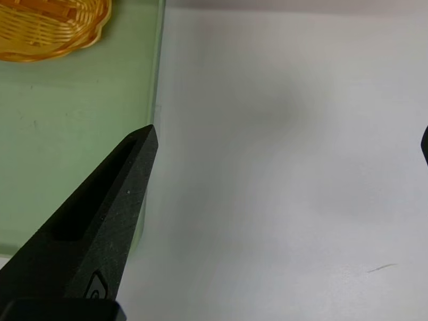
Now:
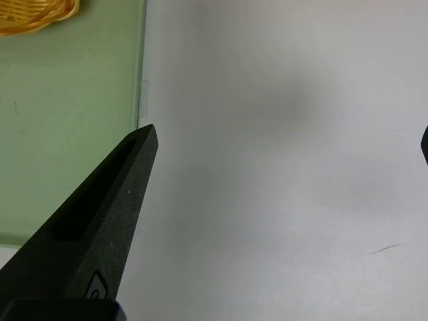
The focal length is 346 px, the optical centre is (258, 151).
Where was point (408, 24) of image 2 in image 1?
[404, 57]
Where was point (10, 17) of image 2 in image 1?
[36, 42]
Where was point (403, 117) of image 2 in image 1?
[400, 143]
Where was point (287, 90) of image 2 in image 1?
[291, 115]
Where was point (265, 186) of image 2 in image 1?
[269, 205]
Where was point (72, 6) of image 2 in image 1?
[95, 35]
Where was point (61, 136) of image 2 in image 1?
[77, 154]
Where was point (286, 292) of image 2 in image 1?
[288, 307]
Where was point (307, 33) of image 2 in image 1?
[311, 63]
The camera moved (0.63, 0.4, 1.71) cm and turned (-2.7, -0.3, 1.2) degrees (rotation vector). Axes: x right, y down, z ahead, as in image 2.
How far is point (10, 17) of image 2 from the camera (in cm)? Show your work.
In image 1: (36, 42)
Lens distortion: small
Corrected for the turn = (36, 42) rotated by (2.7, 0.3, -1.2) degrees = (33, 29)
Parallax in x = 33 − 10 = 23 px
Pixels from centre = 33 − 258 = -225 px
Depth = (focal length × move right − pixels from centre × move ahead) / parallax = (346 × 0.63 − (-225) × 1.71) / 23 = (217.98 − (-384.75)) / 23 = 602.73 / 23 = 26.2 cm
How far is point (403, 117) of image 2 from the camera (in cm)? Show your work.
In image 1: (400, 143)
Lens distortion: small
Corrected for the turn = (400, 143) rotated by (2.7, 0.3, -1.2) degrees = (402, 124)
Parallax in y = 124 − 117 = 7 px, too small to triangulate
Estimated depth ≈ 26.4 cm
